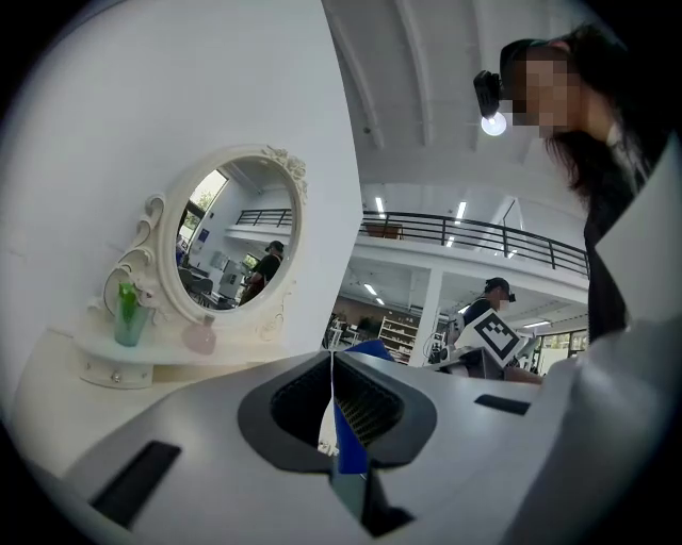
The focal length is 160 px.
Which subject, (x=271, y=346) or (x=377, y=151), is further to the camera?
(x=377, y=151)

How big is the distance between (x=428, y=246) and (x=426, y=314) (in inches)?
51.99

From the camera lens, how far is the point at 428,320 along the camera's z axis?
7.948 feet

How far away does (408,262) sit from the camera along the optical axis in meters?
2.975

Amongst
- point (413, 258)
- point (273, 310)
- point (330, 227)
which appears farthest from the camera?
point (413, 258)

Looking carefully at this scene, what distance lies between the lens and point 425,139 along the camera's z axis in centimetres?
316.6

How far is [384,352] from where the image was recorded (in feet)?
0.595

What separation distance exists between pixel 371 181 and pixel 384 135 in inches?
56.21

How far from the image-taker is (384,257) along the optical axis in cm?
321.3

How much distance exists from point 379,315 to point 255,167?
6501mm

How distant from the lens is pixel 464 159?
309.8 cm

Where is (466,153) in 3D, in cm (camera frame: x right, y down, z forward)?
(336.6, -314.1, 296.4)

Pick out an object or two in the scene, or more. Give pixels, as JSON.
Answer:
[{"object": "table", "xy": [65, 387]}]

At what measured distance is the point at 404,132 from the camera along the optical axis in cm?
320.6

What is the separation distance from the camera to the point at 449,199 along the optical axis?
4.154 metres

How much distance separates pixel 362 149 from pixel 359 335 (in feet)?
21.357

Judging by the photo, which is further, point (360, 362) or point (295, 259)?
point (295, 259)

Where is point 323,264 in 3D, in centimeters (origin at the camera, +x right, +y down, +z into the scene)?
(-8.8, -5.2, 97.2)
